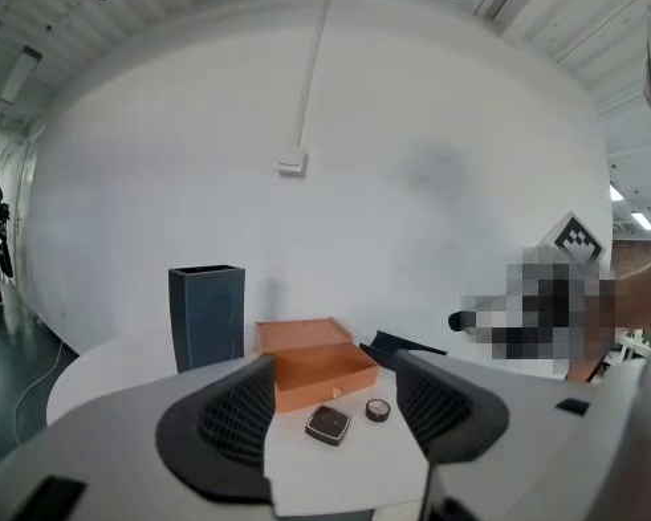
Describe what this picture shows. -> A wide-angle view past two black gripper fingers shows a white table by a white wall, with a tall dark blue box, an open orange box and two small dark items on it, and a pixelated patch over to the right.
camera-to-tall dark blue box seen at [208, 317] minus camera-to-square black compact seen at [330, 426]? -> 77 mm.
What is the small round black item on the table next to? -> a square black item
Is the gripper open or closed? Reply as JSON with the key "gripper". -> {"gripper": "open"}
